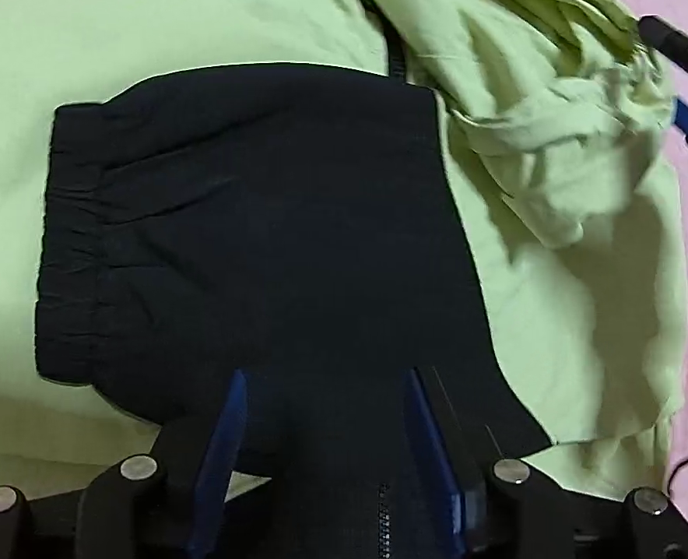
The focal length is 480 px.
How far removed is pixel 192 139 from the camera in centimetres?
17.4

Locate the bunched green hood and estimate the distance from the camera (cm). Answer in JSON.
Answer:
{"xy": [477, 41], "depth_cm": 23.7}

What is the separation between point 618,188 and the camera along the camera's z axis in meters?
0.242

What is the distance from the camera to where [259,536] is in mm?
169

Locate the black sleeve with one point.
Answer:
[260,229]

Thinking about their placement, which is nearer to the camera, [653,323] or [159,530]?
[159,530]

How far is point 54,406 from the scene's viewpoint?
0.464 feet

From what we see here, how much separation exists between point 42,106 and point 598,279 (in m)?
0.300

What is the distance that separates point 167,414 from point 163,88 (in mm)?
124

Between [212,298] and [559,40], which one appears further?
[559,40]

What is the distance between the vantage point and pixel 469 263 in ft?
0.720

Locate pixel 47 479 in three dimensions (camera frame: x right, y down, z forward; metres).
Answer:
(-0.105, 0.073, 0.137)

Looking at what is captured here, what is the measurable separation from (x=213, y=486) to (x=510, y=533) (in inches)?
2.04

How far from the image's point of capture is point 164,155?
170mm

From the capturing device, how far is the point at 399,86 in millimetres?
215

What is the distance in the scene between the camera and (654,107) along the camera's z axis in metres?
0.225

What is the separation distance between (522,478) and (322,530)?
12.8 centimetres

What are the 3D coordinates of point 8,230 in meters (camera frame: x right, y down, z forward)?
(-0.119, -0.016, 0.140)

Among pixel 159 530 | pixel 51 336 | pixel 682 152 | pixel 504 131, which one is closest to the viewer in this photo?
pixel 159 530
